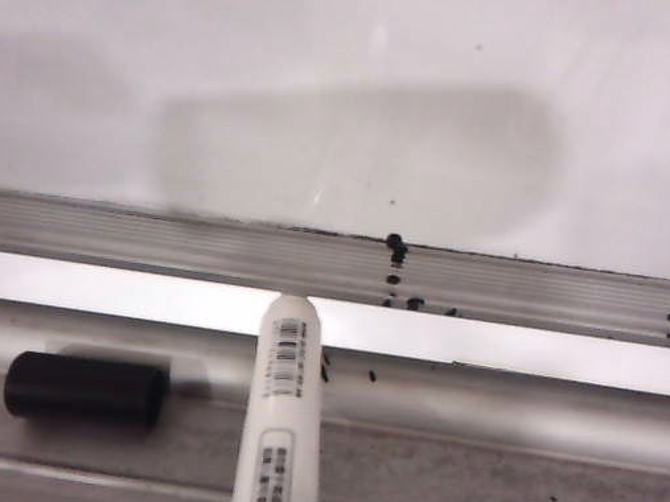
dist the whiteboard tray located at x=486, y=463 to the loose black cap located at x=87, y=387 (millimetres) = 92
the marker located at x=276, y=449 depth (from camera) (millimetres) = 107
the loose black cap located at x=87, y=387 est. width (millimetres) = 14
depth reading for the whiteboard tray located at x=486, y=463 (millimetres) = 139
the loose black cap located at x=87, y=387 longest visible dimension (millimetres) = 35
